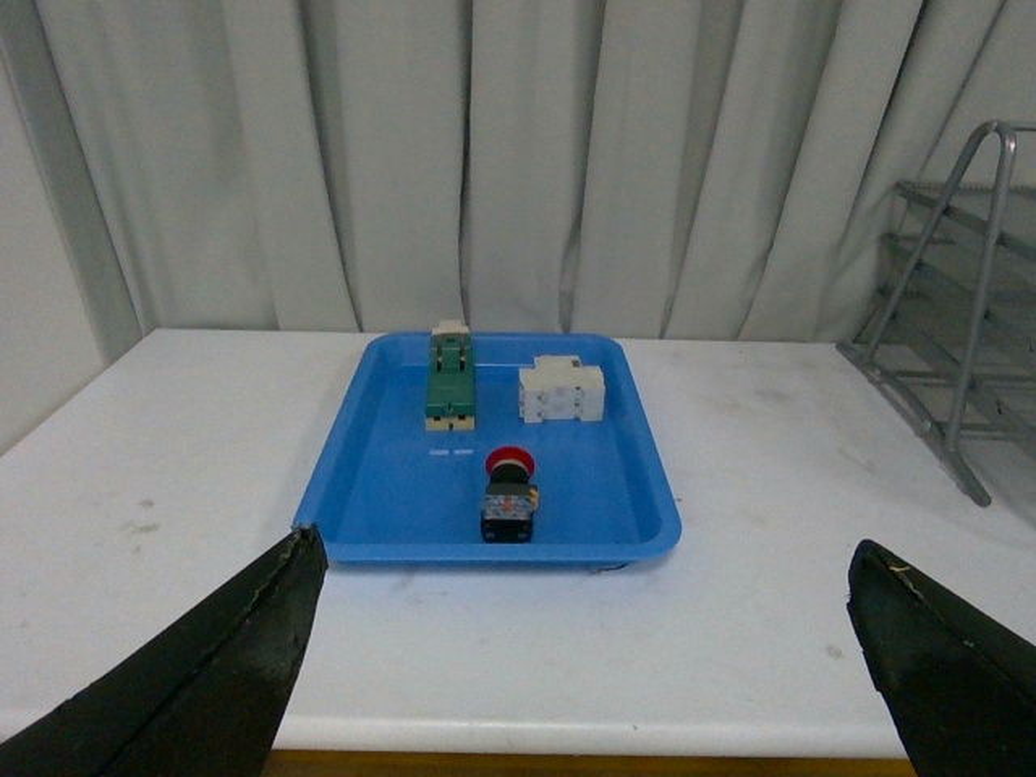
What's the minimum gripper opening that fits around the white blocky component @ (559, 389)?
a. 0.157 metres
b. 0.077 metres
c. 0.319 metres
b
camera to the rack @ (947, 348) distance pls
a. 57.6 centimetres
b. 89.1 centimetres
a
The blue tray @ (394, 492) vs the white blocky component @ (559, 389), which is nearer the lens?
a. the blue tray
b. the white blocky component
a
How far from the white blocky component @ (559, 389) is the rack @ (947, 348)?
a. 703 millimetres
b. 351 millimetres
b
